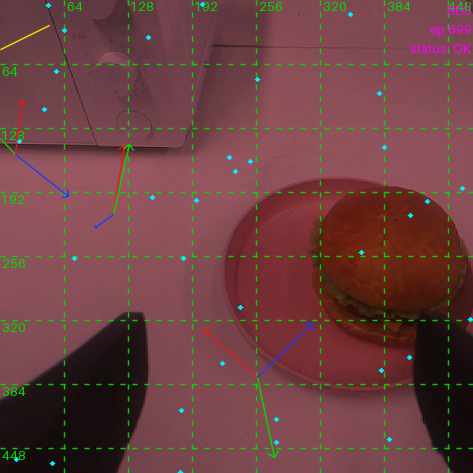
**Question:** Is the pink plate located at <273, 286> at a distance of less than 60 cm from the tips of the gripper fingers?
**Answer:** Yes.

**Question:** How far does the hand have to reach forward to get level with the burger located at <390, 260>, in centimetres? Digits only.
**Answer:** 19.2

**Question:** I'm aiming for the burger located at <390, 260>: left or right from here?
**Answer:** right

